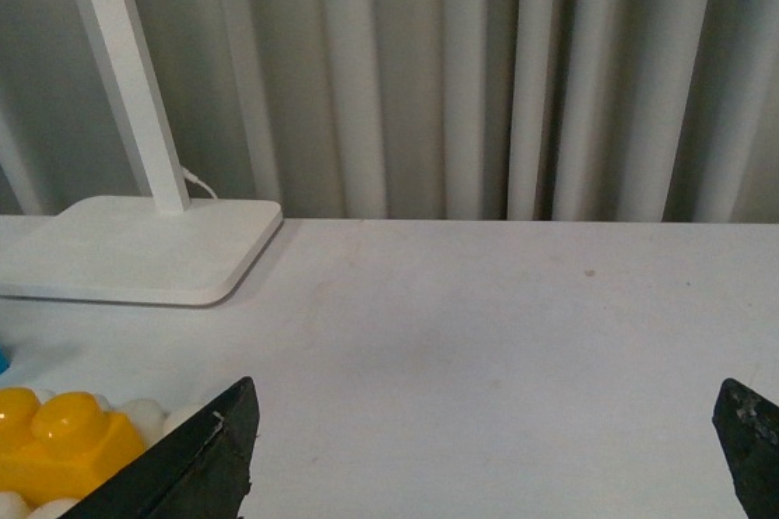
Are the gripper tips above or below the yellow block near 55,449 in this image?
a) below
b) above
b
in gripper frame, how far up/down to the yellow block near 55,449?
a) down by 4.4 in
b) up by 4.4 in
a
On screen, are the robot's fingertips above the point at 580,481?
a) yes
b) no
a
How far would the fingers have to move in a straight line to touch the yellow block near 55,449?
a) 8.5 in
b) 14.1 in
a
